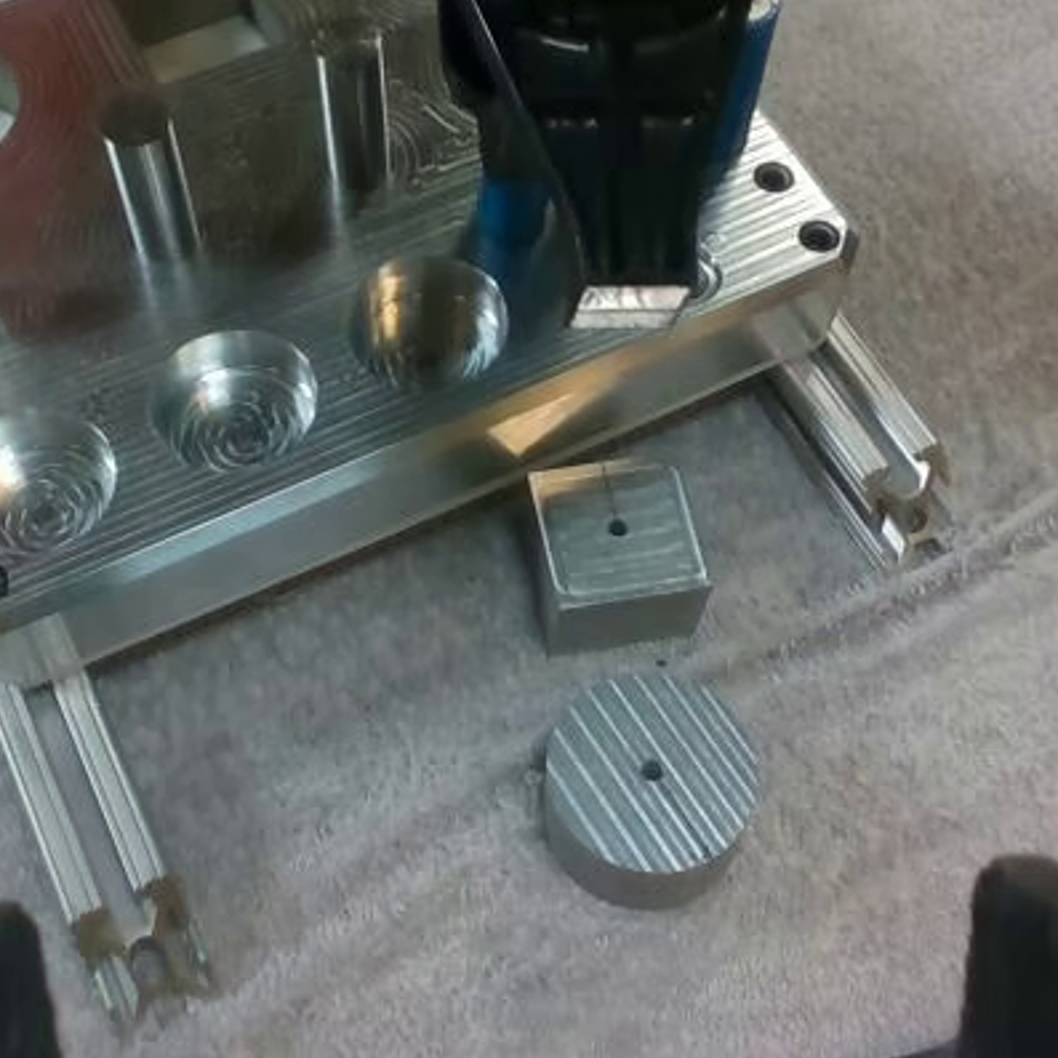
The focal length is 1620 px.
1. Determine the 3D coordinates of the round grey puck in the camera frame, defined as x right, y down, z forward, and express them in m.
0.045, 0.062, 0.378
